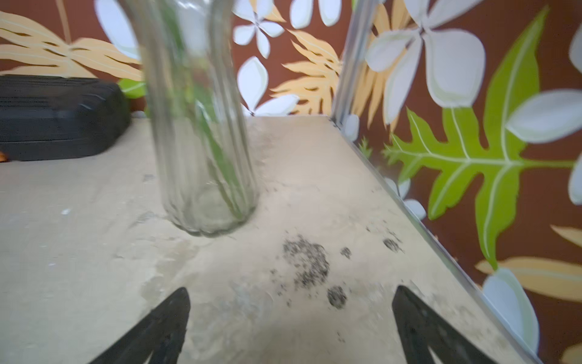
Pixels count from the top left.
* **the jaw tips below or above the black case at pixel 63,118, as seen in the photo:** below
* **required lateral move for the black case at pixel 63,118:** left
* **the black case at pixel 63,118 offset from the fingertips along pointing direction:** 200mm
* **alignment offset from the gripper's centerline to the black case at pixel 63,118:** 289mm to the left / 39mm up
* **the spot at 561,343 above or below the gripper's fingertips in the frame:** below
